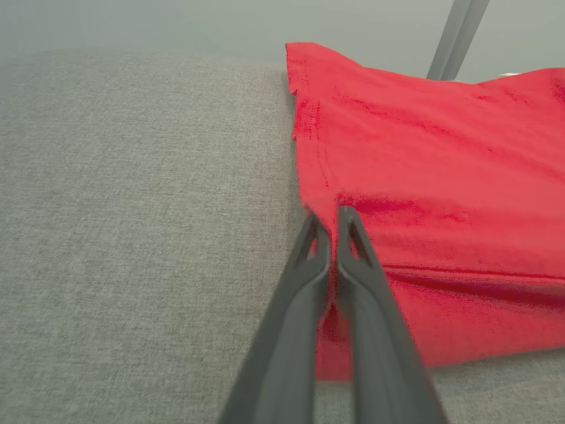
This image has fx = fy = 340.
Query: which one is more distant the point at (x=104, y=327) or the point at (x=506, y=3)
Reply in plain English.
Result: The farther one is the point at (x=506, y=3).
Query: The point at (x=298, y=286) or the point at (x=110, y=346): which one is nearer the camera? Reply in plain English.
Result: Going with the point at (x=298, y=286).
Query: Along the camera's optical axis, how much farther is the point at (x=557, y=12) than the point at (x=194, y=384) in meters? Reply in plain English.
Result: 0.397 m, approximately.
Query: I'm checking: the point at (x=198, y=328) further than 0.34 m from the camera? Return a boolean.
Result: false
